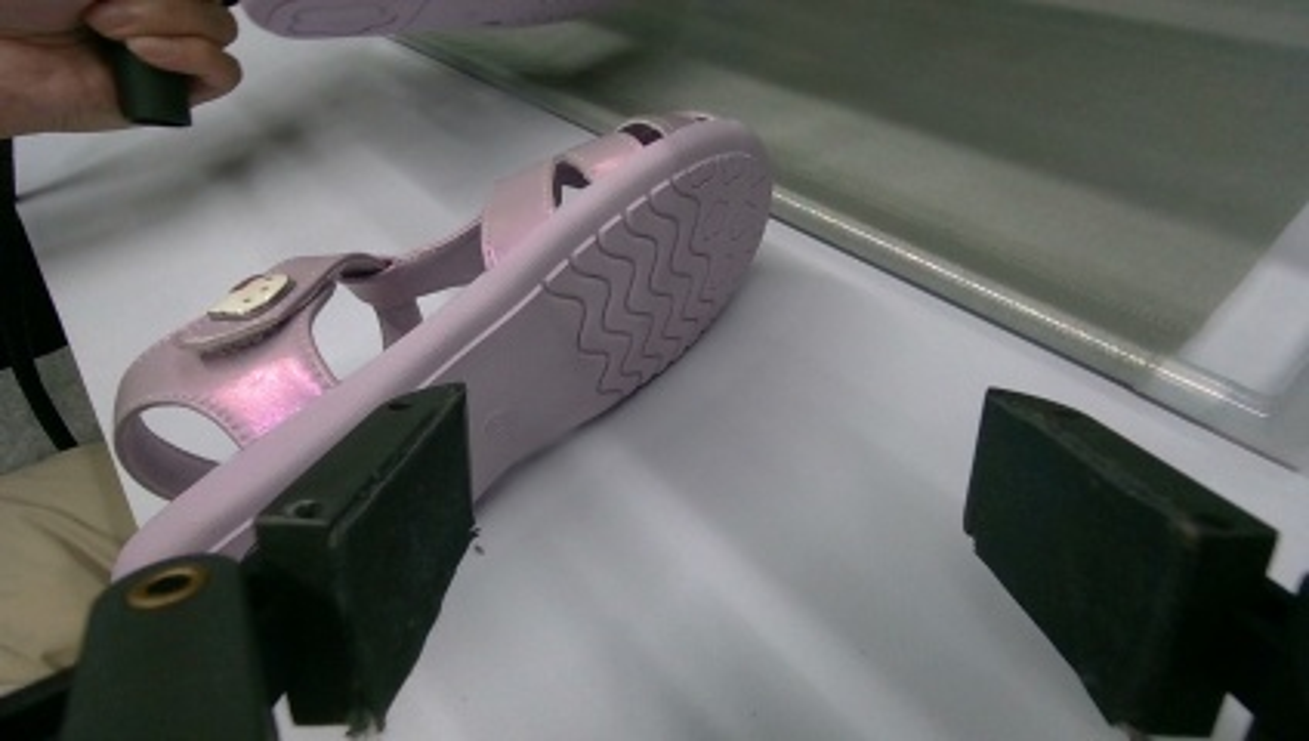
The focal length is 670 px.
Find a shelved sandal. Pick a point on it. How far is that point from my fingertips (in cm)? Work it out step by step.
Where the fingertips would meet: at (706, 421), depth ≈ 11.2 cm
Shelved sandal: at (603, 273), depth ≈ 14.6 cm
Ahead = object depth − fingertip depth = 14.6 − 11.2 = 3.4 cm
Right of the fingertips ≈ -2.0 cm
Down from the fingertips ≈ -3.0 cm
Distance = √(ahead² + right² + down²) = √(3.4² + (-2.0)² + (-3.0)²) = 5.0 cm
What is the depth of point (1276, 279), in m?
0.181
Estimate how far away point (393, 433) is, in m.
0.080
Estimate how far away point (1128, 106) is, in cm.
24.2
